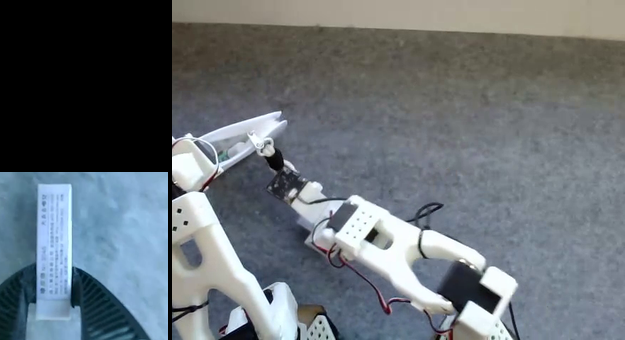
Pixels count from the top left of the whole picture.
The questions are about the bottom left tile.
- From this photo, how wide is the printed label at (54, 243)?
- For the printed label at (54, 243), the width is 0.6 inches.
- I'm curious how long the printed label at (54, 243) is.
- Lengthwise, the printed label at (54, 243) comes in at around 2.5 inches.
